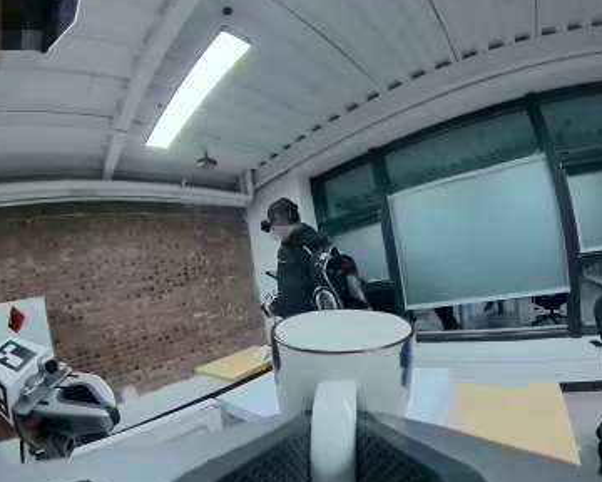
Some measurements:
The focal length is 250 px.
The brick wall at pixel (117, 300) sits 237.8 cm from the camera.
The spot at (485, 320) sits 199.2 cm from the camera.
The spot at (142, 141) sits 234.5 cm from the camera.
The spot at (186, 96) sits 151.6 cm from the camera.
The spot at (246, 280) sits 357.3 cm from the camera.
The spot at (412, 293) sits 247.3 cm from the camera.
